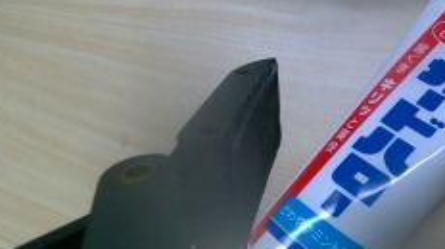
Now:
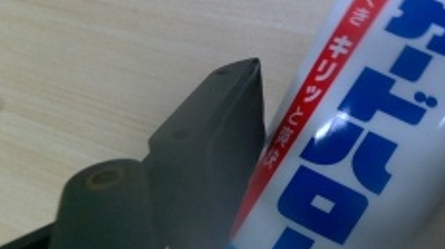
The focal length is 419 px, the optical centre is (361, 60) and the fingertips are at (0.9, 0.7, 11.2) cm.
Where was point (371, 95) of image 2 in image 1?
[403, 115]
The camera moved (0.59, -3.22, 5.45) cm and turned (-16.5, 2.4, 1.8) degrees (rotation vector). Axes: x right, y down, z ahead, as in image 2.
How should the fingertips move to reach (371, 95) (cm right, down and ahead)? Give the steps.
Match in image 1: (403, 115)
Lens distortion: small
Corrected for the turn = (403, 115) rotated by (16.5, -2.4, -1.8) degrees = (385, -8)
Parallax in y = -8 - 95 = -103 px
Pixels from centre = -8 - 60 = -68 px
Depth = (focal length * move down - pixels from centre * move ahead) / parallax = (419 * (-3.22) - (-68) * 5.45) / (-103) = (-1349.18 - (-370.6)) / (-103) = -978.58 / (-103) = 9.5 cm
Right of the camera = (x - centre x) * depth / focal length = (371 - 361) * 9.5 / 419 = 0.2 cm
Down from the camera = (y - centre y) * depth / focal length = (95 - 60) * 9.5 / 419 = 0.8 cm
Offset = (right, down, depth) - fingertips = (0.2, 0.8, 9.5) - (0.9, 0.7, 11.2) = (-0.7, 0.1, -1.7) cm
Between the fingers? yes
